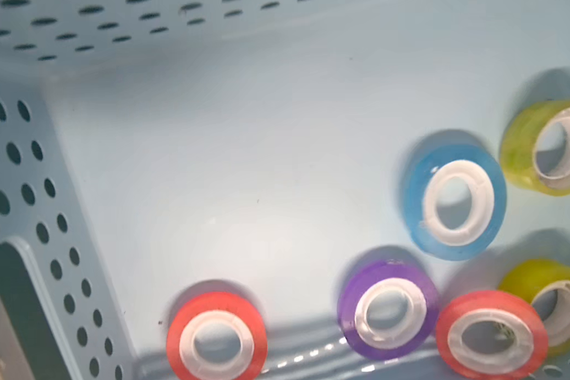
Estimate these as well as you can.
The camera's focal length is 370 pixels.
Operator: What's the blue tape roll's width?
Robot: 5.2 cm.
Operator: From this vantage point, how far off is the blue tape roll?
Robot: 18.2 cm.
